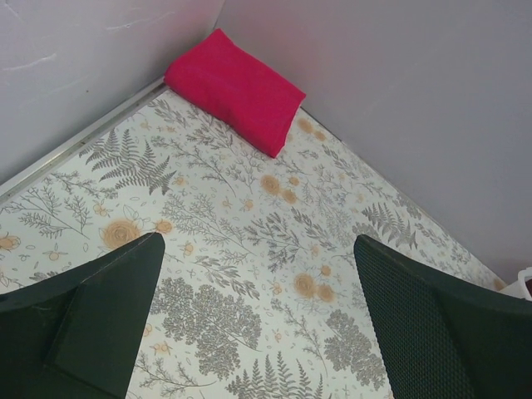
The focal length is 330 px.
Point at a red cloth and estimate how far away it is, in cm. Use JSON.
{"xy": [226, 82], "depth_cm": 58.9}
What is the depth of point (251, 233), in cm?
50.8
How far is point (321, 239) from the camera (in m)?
0.572
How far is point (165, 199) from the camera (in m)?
0.466
